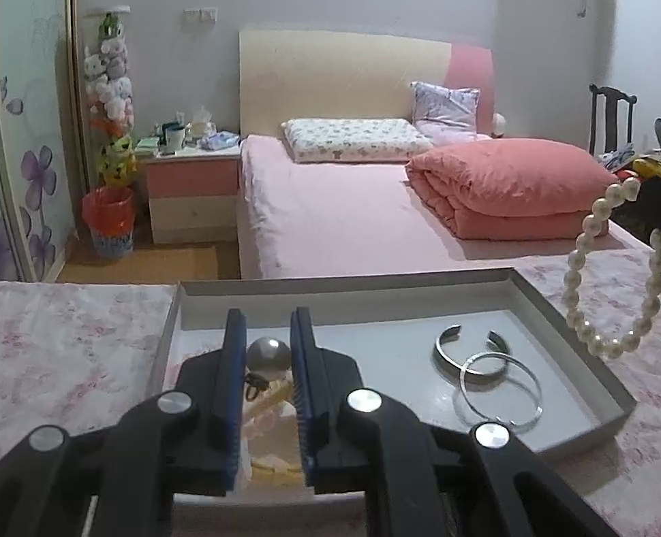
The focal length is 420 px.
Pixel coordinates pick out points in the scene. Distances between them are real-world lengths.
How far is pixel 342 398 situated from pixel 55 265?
193.7 centimetres

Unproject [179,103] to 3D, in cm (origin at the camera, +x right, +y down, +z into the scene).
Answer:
(-75.4, -83.2, 190.5)

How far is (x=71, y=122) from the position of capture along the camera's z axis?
5.619 feet

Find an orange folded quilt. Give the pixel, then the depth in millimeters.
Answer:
[509, 184], 1146 millimeters

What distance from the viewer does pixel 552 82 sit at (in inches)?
91.77

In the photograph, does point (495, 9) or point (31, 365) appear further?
point (495, 9)

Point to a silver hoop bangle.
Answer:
[499, 393]

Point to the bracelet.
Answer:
(611, 281)

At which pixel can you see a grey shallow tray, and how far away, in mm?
(569, 340), 315 mm

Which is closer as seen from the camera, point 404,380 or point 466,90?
point 404,380

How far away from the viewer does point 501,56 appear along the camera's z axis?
2.172 meters

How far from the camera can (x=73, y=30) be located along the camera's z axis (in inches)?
60.06

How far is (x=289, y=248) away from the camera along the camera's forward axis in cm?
112.5

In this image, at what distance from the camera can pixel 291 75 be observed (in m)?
1.922

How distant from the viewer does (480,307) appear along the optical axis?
38.9 cm

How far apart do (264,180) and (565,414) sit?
140.1cm

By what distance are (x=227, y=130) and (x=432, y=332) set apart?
194.2cm

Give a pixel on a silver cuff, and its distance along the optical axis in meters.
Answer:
(467,346), 0.343 meters

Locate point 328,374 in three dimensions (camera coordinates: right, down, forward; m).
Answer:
(0.000, 0.024, 0.092)

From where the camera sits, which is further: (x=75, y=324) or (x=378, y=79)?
(x=378, y=79)

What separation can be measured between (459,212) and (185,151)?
1.245m

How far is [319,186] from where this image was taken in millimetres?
1504
